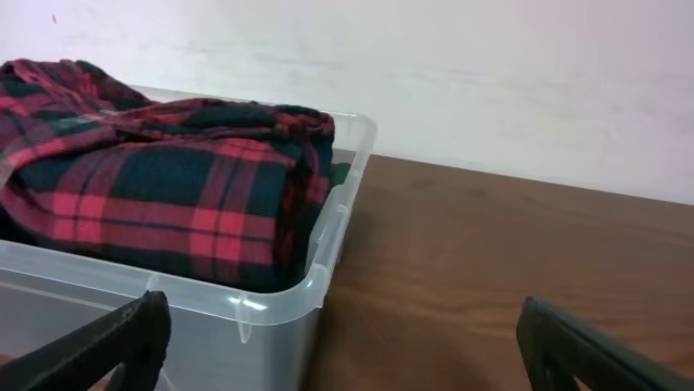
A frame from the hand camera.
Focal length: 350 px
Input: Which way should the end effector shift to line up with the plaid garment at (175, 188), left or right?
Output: left
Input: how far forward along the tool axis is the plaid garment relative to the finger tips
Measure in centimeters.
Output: 11.7 cm
